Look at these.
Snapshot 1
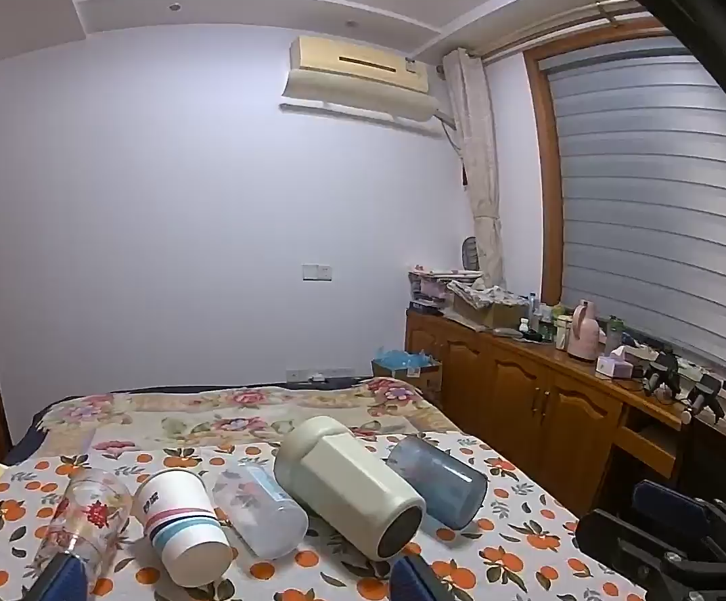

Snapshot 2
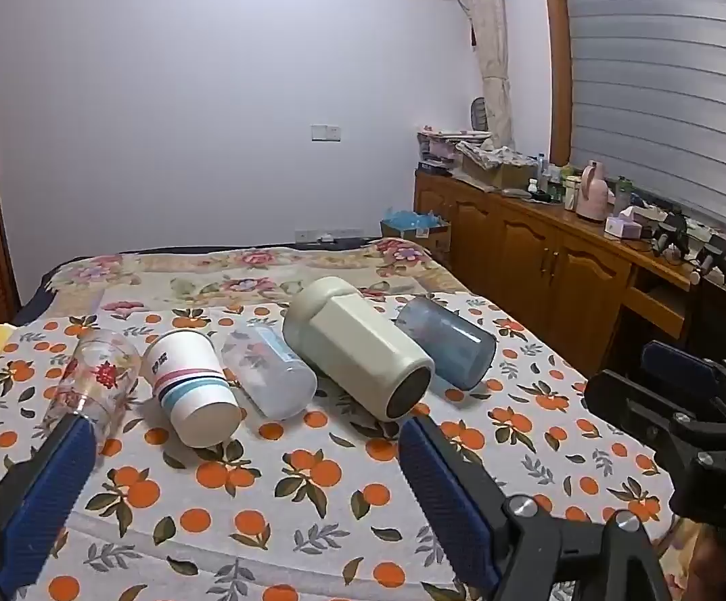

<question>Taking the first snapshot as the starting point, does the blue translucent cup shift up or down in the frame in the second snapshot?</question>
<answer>up</answer>
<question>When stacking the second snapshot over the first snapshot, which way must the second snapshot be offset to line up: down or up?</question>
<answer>down</answer>
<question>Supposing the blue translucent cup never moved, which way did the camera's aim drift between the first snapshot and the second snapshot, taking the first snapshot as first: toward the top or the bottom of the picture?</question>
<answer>the bottom</answer>
